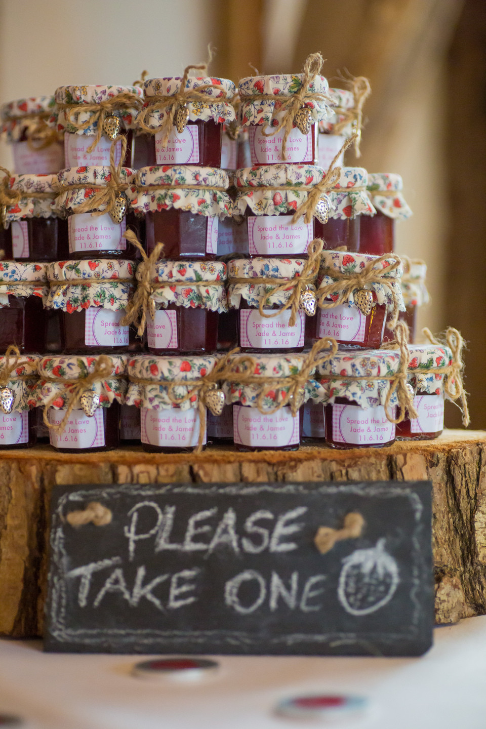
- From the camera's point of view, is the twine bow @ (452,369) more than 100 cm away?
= no
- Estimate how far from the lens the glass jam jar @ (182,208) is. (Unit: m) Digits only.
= 0.545
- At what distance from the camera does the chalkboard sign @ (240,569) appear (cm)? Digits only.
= 49.6
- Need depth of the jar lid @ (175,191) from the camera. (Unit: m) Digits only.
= 0.544
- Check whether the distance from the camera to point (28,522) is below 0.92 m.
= yes
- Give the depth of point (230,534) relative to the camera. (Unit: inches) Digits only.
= 19.7
